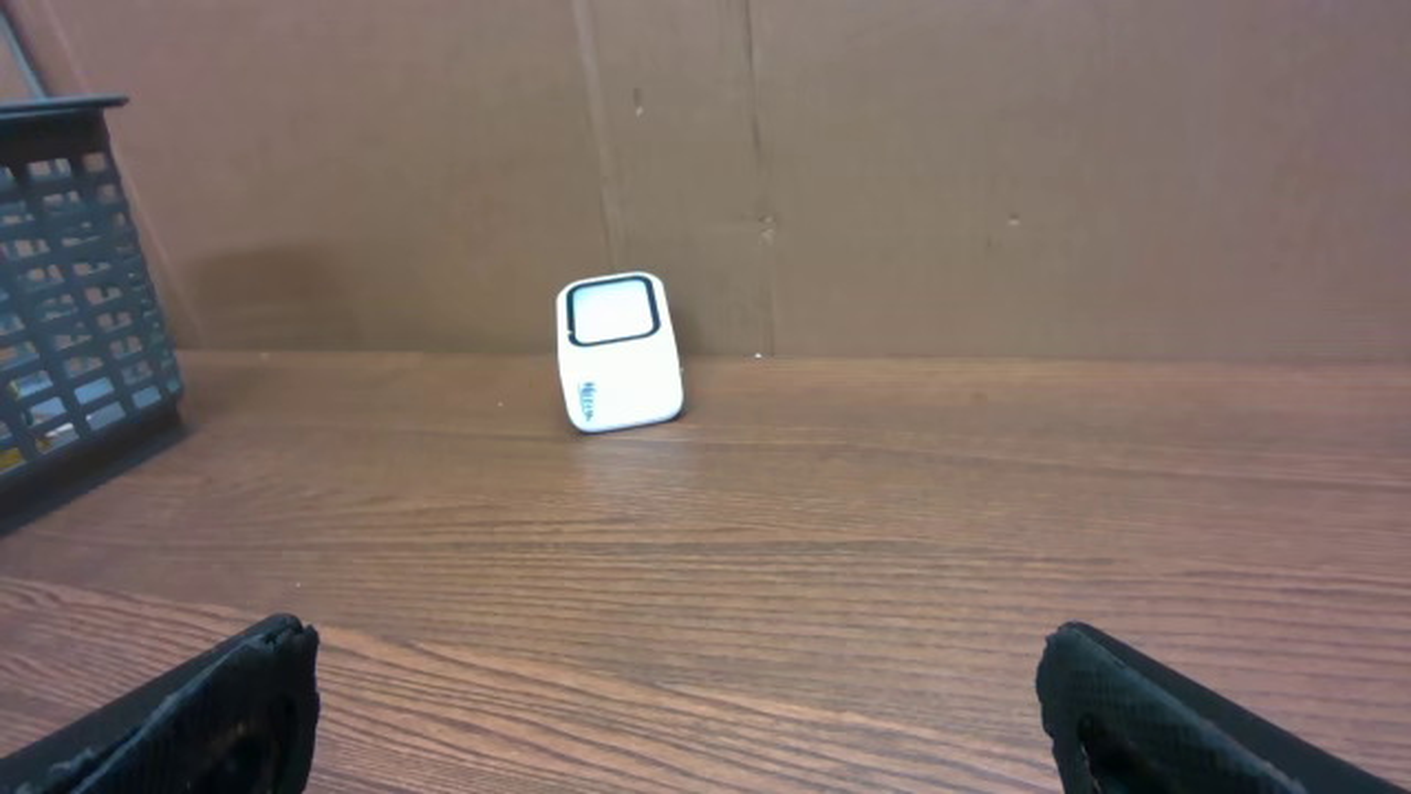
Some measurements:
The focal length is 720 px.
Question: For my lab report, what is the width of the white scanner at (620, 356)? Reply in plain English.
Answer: 0.090 m or so.

